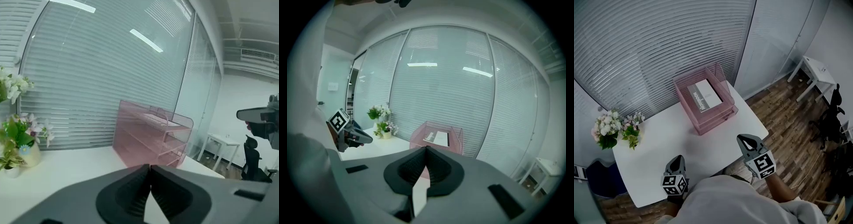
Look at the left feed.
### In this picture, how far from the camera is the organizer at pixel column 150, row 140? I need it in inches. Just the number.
12.3

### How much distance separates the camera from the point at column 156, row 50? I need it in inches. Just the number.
24.0

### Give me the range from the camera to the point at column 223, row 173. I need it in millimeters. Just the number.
1485

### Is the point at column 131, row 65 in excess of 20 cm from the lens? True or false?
true

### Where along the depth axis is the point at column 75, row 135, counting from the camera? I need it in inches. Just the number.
16.8

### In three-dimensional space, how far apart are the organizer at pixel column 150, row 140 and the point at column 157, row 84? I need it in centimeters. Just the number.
50.2

